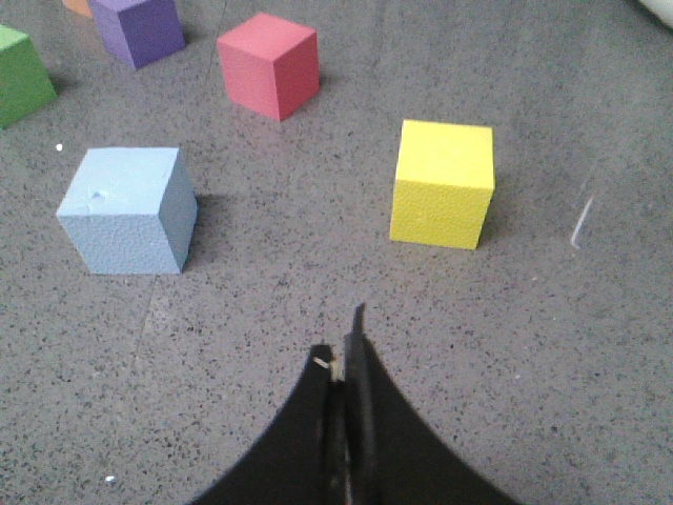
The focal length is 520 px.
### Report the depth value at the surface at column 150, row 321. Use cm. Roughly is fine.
32

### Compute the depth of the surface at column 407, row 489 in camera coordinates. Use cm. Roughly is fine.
6

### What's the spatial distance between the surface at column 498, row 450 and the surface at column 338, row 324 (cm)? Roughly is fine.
11

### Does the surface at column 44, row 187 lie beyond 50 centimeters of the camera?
no

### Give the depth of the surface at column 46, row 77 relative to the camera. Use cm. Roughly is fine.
47

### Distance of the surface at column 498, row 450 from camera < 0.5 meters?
yes

